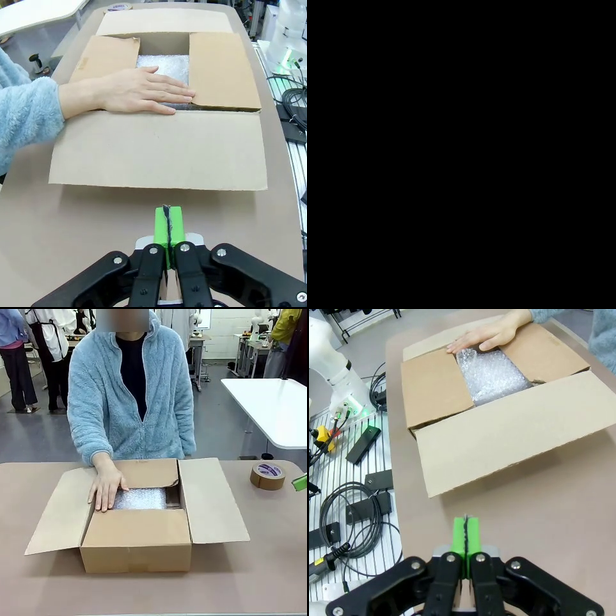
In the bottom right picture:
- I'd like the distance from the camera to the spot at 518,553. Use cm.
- The camera sees the spot at 518,553 at a depth of 33.2 centimetres.
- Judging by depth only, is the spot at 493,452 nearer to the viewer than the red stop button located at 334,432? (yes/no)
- yes
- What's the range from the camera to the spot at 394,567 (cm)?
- The distance from the camera to the spot at 394,567 is 9.4 centimetres.
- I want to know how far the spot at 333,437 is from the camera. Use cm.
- The spot at 333,437 sits 78.6 centimetres from the camera.
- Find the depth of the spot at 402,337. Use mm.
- The camera sees the spot at 402,337 at a depth of 804 millimetres.
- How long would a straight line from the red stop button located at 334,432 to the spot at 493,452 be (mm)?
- The real-world distance between the red stop button located at 334,432 and the spot at 493,452 is approximately 684 millimetres.
